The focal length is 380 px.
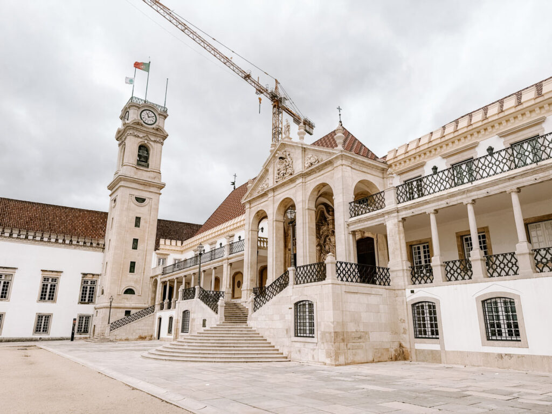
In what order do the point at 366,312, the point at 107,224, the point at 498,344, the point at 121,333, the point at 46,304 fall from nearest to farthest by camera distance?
the point at 498,344 < the point at 366,312 < the point at 121,333 < the point at 46,304 < the point at 107,224

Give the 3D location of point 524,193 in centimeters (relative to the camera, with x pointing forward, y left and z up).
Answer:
(1338, -879, 49)

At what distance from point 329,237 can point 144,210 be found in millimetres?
22206

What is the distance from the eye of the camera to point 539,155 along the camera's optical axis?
41.4ft

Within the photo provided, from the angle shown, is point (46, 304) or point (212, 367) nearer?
point (212, 367)

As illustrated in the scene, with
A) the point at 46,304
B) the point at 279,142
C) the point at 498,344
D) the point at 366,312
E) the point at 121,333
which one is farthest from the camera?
the point at 46,304

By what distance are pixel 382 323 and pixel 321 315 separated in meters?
2.65

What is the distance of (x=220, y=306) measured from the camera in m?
18.8

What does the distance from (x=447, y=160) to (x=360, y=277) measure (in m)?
6.86

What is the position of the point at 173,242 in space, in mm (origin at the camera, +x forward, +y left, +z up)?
(41094, 11086, -3890)

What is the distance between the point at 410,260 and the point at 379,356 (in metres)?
5.90

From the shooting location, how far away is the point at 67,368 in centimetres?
1141

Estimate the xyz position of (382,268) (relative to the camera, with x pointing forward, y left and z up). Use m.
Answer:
(15.23, -4.28, -2.46)

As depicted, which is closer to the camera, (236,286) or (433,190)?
(433,190)

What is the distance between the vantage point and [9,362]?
1362 cm

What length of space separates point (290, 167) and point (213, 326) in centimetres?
956

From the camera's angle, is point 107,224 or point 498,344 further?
point 107,224

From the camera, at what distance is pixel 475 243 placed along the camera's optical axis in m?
13.2

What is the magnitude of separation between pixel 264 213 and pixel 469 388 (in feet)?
57.0

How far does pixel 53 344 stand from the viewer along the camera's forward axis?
26469mm

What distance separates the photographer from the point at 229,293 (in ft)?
81.2

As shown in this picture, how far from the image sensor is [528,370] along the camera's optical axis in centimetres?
1091

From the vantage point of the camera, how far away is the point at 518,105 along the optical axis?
14.7 metres
